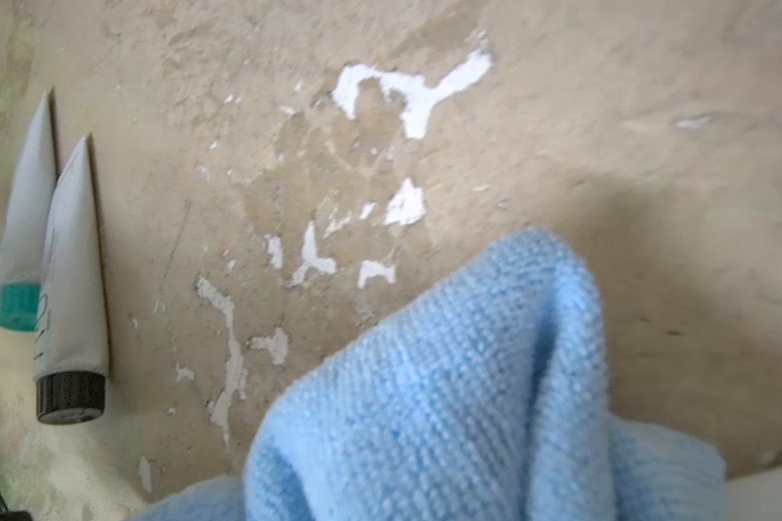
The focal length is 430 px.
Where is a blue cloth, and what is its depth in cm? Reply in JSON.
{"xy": [421, 480], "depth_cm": 6.6}
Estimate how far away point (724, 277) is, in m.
0.091
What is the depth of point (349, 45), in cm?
15.1
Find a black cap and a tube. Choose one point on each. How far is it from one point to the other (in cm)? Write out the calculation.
Black cap: at (67, 391), depth ≈ 21.5 cm
Tube: at (72, 317), depth ≈ 22.7 cm
Offset across the image ≈ 3.6 cm
Depth offset = 22.7 − 21.5 = 1.2 cm
Distance = √(offset across the image² + depth offset²) = √(3.6² + 1.2²) = 3.8 cm
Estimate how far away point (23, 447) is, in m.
0.314
